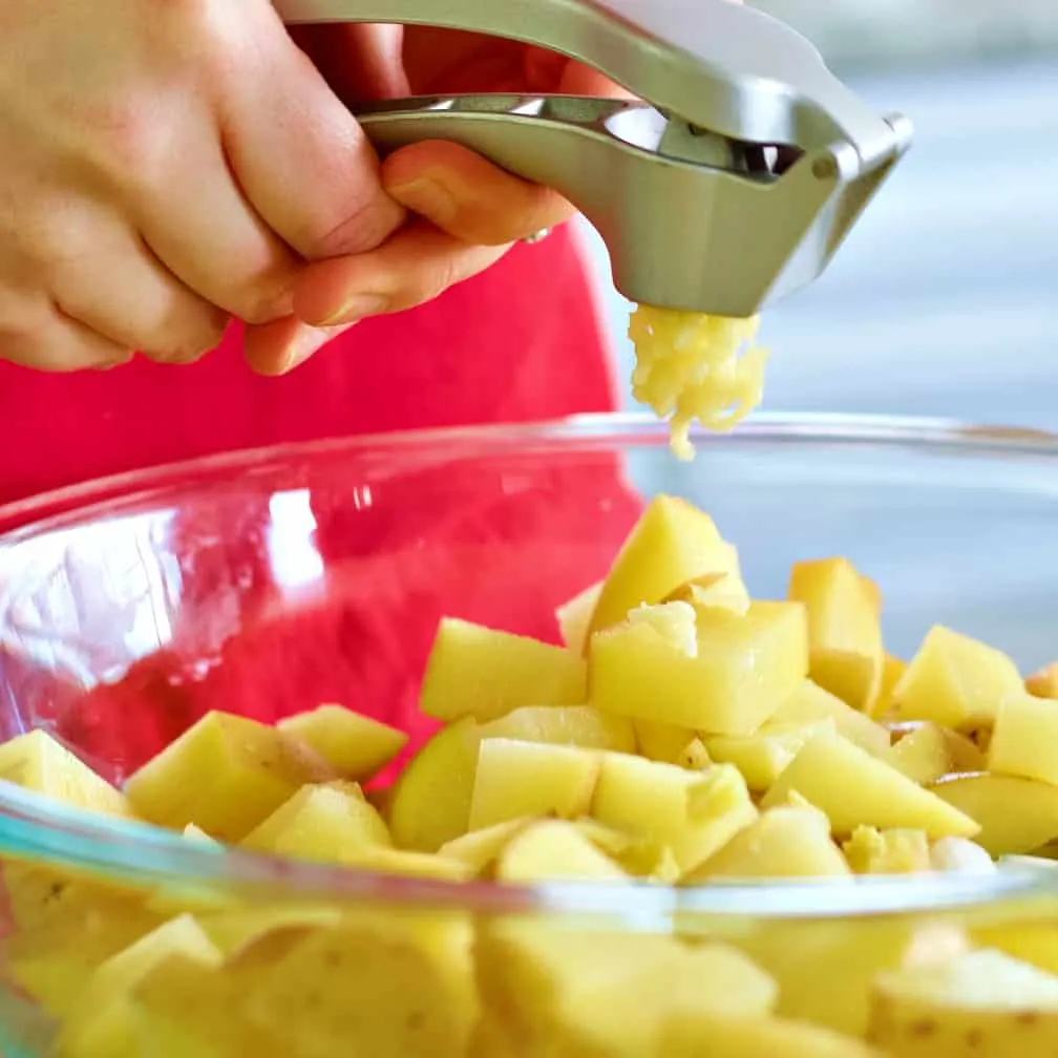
<question>How far off is the potato chunk at (x=865, y=790) from whoever took this picture?
(A) 0.404 m (B) 0.194 m (C) 1.749 m (D) 0.841 m</question>
<answer>A</answer>
<question>Report the longest visible dimension of the potato chunk at (x=865, y=790).
(A) 0.031 m (B) 0.046 m</question>
<answer>A</answer>
